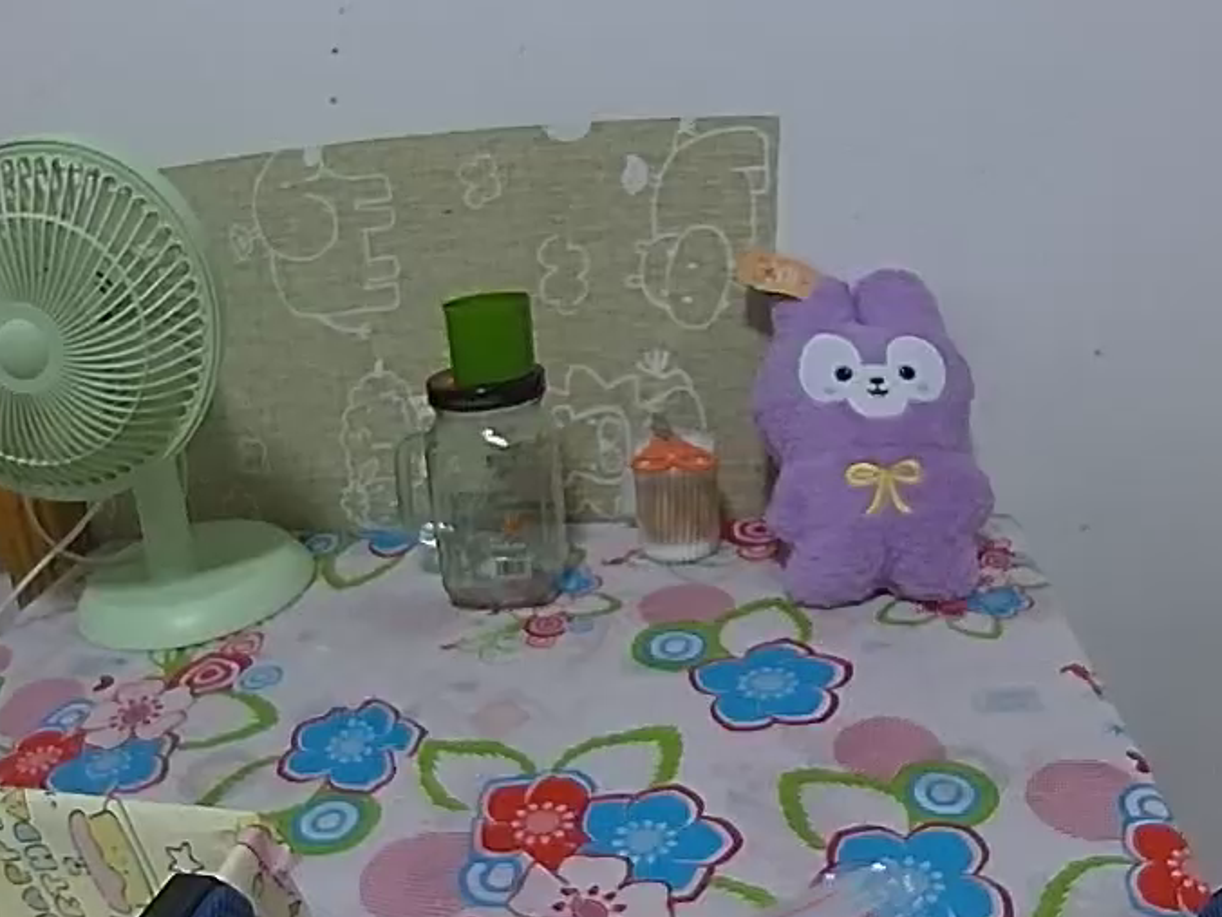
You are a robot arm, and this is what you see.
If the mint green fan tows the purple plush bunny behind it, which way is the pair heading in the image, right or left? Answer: left
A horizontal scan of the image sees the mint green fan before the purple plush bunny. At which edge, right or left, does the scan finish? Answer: right
